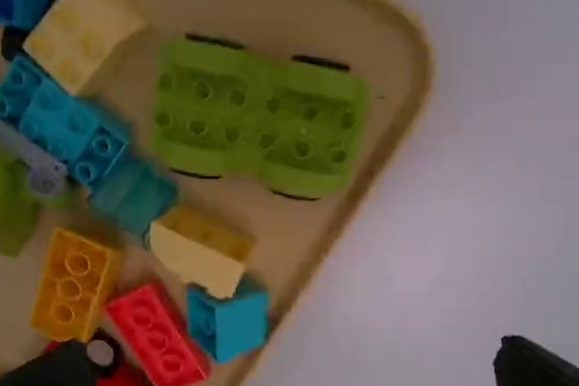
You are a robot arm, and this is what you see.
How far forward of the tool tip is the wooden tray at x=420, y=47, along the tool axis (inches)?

5.2 in

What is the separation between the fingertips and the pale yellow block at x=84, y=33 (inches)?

6.7 in

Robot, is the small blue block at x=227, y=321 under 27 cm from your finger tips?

yes

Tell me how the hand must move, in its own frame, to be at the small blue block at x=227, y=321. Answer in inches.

left: 1.3 in; down: 2.7 in; forward: 3.6 in

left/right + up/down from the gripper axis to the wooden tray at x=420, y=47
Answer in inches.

right: 2.2 in; up: 2.2 in

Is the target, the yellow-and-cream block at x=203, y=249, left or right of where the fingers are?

left

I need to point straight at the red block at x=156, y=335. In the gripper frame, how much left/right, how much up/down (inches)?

left: 3.0 in; down: 3.6 in

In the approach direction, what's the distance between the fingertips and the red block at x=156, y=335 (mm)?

107 mm

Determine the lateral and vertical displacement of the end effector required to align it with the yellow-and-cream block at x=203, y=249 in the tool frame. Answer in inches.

left: 1.7 in; down: 1.1 in

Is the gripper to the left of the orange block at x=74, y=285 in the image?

no

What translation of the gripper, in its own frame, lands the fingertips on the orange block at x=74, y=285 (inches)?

left: 4.5 in; down: 2.3 in; forward: 4.2 in

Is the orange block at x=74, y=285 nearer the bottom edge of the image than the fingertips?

no

